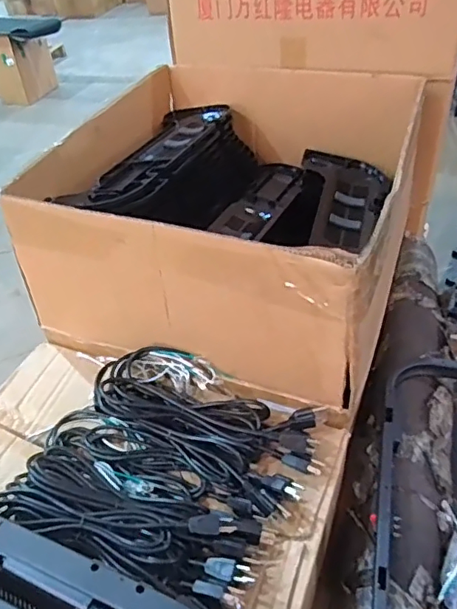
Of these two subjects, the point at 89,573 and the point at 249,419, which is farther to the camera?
the point at 249,419

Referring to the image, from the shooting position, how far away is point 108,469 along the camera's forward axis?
0.74 metres

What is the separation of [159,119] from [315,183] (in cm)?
37.1

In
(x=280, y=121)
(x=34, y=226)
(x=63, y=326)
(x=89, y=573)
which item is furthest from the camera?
(x=280, y=121)

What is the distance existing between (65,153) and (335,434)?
0.61m

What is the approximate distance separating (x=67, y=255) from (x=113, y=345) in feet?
0.59

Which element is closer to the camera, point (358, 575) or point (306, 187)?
point (358, 575)

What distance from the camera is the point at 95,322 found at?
0.88m

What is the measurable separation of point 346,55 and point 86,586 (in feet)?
3.17

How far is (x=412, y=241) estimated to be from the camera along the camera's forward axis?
3.840 ft

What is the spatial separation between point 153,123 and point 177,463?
0.73m

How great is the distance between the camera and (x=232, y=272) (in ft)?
2.25

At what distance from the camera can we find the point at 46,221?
29.32 inches

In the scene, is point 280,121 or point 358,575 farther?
point 280,121

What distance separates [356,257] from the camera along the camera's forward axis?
61.0cm

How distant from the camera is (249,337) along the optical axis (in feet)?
2.52

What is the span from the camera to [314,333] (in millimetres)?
711

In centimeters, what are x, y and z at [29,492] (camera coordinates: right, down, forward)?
(-25.6, 24.1, 68.5)

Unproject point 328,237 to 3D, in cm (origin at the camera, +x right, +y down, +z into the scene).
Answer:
(16.9, -11.5, 95.6)

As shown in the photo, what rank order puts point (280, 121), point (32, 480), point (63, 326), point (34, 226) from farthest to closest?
point (280, 121) > point (63, 326) > point (34, 226) > point (32, 480)

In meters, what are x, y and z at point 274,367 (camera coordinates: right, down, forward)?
(0.063, 0.089, 0.785)

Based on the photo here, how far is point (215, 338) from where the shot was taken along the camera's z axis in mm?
790

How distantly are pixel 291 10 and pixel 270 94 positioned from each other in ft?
0.52
